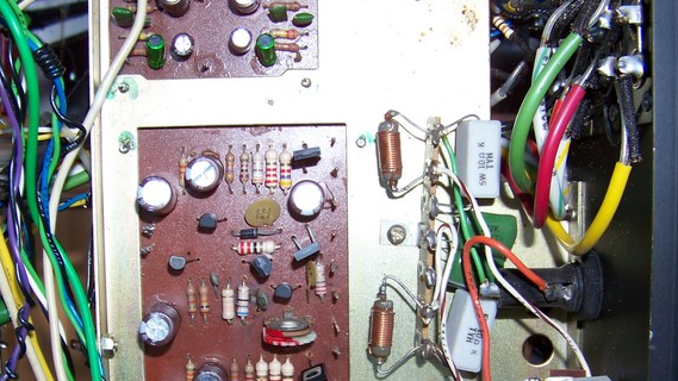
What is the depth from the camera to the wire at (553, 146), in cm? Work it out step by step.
Edges: (577, 83), (534, 224)
Physical span across the line of sight: about 3.8 cm
Span in pixels = sqrt((577 - 534)^2 + (224 - 83)^2) = 147 px
Focal length: about 990 px
Distance from the camera = focal length * physical span / span in pixels = 990 * 3.8 / 147 = 25.6 cm
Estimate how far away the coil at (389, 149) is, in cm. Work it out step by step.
Edges: (387, 116), (392, 190)
Physical span across the line of sight: about 2.1 cm
Span in pixels = sqrt((392 - 387)^2 + (190 - 116)^2) = 74 px
Distance from the camera = focal length * physical span / span in pixels = 990 * 2.1 / 74 = 28.1 cm
